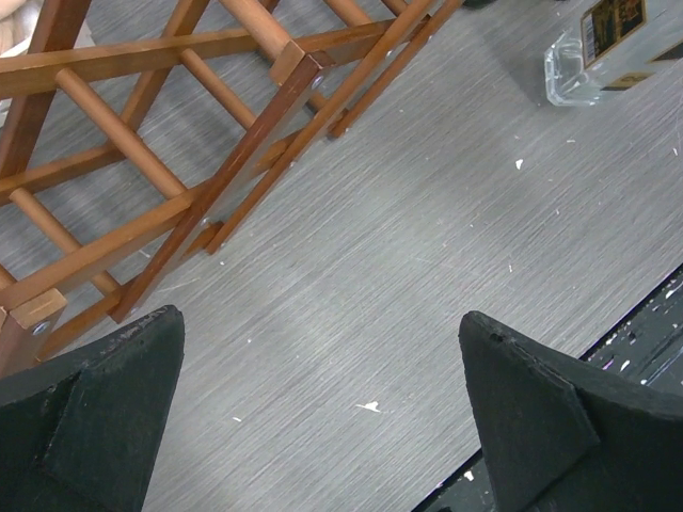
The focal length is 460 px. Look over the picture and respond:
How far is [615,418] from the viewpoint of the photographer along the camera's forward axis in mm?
68

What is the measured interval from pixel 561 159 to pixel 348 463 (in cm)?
36.7

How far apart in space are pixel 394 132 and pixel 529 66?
0.542 feet

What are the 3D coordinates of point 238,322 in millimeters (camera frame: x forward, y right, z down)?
(409, -92, 59)

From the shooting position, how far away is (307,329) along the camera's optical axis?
420 mm

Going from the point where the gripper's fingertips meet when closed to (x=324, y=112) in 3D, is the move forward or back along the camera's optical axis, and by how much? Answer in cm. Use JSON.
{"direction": "forward", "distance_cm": 15.9}

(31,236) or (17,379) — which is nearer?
(17,379)

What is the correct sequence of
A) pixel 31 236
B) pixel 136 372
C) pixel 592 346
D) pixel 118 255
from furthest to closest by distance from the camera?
pixel 592 346
pixel 31 236
pixel 118 255
pixel 136 372

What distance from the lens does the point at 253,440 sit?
1.325 ft

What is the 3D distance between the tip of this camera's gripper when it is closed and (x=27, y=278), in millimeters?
115

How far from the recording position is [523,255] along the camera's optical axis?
1.518 feet

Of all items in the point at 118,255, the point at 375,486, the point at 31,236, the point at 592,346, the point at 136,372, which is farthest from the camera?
the point at 592,346

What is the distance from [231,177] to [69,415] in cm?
17.3

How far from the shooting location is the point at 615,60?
1.268ft

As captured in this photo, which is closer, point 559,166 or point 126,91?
point 126,91

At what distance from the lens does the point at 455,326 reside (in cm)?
44.4

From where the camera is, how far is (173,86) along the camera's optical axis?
41.3 centimetres

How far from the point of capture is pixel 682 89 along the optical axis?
0.511m

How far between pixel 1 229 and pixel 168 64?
207 mm

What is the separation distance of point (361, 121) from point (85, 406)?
395 mm

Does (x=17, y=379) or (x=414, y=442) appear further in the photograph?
(x=414, y=442)

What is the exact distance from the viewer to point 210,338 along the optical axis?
0.403 m

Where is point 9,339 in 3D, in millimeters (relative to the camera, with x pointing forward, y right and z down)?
(165, -123, 31)

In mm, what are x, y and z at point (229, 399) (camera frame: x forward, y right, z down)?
(403, -99, 127)

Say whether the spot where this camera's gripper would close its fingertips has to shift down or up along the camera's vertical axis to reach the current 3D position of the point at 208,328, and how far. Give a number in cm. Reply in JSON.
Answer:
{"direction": "down", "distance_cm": 4.5}

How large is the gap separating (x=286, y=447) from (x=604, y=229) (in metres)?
0.383

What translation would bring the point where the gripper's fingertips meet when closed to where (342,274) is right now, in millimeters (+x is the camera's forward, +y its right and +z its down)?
(280, 7, -2)
